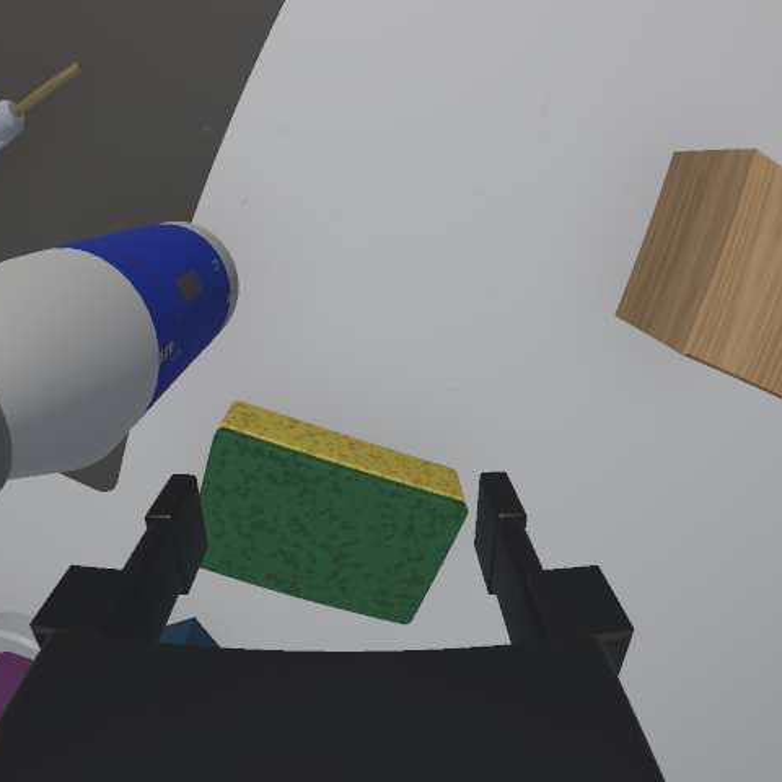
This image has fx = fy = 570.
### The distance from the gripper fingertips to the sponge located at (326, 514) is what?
2.0 in

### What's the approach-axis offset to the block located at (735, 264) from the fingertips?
0.7 in

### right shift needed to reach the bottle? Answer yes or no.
No

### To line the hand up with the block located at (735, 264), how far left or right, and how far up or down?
5.1 in to the right; 3.0 in up

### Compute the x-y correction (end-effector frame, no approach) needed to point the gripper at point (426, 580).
1.3 in to the right; 2.4 in down

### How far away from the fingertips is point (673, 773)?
17.2 in

